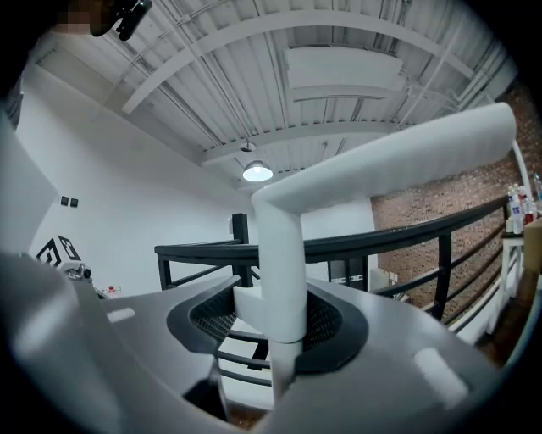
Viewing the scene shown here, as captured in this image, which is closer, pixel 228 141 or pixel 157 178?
pixel 157 178

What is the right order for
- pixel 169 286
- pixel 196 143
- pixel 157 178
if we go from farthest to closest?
pixel 196 143, pixel 157 178, pixel 169 286

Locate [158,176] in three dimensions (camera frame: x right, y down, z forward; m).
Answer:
(-1.777, -0.628, 1.688)

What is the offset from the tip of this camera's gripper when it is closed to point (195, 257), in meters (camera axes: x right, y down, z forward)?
(-0.312, 0.134, 0.404)

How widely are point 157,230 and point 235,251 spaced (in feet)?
6.51

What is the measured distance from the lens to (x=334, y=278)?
5289 millimetres

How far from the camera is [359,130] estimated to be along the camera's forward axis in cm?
190.4

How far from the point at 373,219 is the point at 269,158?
214.19 inches

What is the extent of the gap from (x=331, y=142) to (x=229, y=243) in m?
3.18

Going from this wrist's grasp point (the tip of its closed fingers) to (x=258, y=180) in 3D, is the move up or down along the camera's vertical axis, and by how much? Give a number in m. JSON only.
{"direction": "up", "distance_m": 0.671}

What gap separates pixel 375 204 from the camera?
4.76 meters

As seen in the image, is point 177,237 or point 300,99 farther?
point 177,237

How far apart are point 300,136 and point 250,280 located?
2.53 metres

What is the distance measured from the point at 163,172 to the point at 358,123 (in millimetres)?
3772

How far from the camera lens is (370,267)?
4.80 m

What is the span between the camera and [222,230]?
3.41m

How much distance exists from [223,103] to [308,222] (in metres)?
5.15

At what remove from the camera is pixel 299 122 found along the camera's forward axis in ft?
6.91

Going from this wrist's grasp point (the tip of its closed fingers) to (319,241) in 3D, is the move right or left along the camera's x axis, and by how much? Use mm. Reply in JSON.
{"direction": "right", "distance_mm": 178}

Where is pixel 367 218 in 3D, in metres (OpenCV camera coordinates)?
(4.639, 0.152, 5.072)

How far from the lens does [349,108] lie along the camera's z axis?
1.66 meters

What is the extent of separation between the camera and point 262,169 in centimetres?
192.0

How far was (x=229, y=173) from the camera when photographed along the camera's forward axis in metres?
3.87

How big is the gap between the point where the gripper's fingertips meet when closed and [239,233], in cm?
154.6

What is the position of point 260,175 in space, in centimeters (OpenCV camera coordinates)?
(-11.7, -69.0, 215.4)

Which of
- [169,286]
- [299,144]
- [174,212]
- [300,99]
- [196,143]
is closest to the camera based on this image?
[169,286]

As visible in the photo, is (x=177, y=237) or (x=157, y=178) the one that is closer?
(x=157, y=178)
